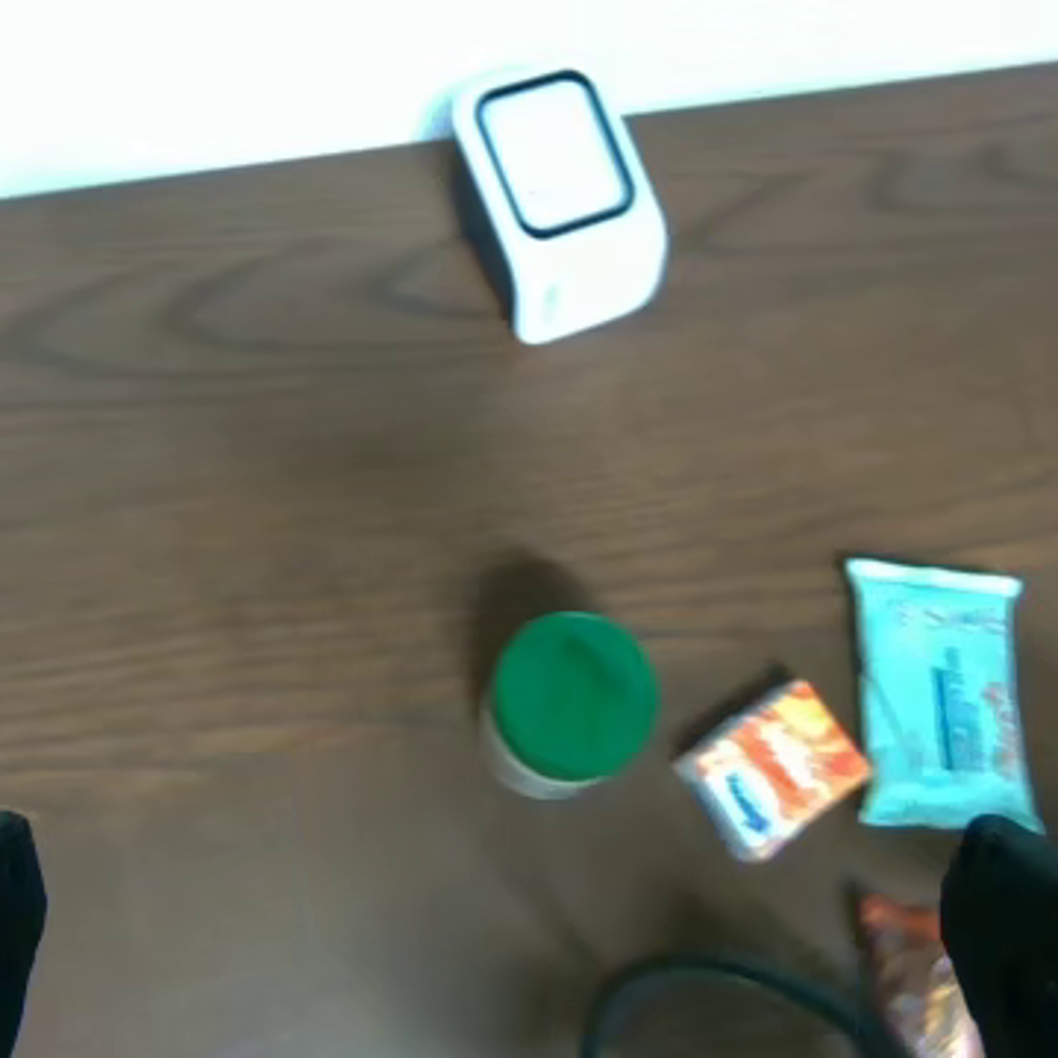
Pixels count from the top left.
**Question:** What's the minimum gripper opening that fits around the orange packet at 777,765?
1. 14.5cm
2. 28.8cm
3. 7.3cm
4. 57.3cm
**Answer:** 3.

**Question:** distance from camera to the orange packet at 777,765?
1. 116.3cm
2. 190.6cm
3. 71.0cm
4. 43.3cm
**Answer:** 4.

